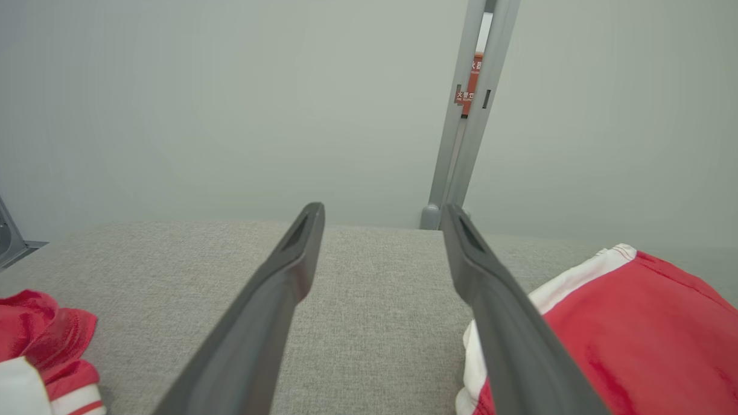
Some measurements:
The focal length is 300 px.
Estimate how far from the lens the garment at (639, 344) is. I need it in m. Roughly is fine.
0.20
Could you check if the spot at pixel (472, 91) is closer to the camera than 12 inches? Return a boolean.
false
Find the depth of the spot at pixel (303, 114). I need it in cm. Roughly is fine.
56
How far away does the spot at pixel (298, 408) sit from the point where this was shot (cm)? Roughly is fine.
17
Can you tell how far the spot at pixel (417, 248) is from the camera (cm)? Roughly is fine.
32
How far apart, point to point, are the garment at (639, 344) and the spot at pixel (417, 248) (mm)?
192
